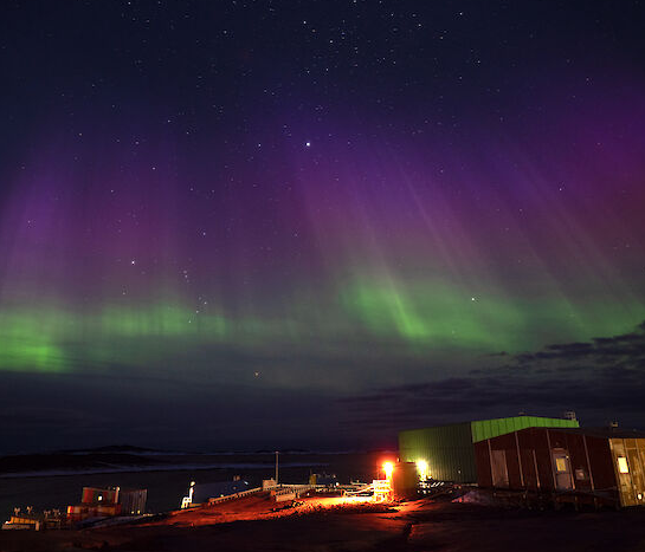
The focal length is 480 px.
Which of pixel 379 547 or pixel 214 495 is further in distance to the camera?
pixel 214 495

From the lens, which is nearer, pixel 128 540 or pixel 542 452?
pixel 128 540

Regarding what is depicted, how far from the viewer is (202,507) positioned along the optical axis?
4423 cm

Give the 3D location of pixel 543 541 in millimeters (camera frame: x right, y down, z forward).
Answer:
(8317, 10013, 18334)

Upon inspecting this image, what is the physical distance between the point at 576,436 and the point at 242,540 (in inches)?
892

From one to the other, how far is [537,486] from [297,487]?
25929 millimetres

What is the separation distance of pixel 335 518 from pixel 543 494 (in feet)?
44.3

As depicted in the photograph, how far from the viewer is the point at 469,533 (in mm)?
21475

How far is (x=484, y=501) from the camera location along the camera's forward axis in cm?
3380

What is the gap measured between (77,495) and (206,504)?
40477 millimetres

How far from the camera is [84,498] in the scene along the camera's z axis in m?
48.4

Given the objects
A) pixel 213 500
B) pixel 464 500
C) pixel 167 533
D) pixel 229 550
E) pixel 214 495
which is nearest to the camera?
pixel 229 550

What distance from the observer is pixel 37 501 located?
223 feet

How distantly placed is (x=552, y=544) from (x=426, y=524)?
30.6 feet

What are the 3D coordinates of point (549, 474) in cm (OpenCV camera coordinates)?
(1502, 1316, 3218)

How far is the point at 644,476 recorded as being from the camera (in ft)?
99.8

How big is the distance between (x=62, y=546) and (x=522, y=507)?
2649 cm

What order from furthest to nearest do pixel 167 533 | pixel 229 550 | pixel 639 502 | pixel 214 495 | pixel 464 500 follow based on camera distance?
pixel 214 495 → pixel 464 500 → pixel 639 502 → pixel 167 533 → pixel 229 550

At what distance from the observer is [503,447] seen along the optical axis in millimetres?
35896

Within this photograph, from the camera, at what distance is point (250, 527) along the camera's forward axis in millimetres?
25090

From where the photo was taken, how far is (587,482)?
3045 cm

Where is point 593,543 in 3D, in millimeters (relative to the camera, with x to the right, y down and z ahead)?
(9554, 9436, 17194)
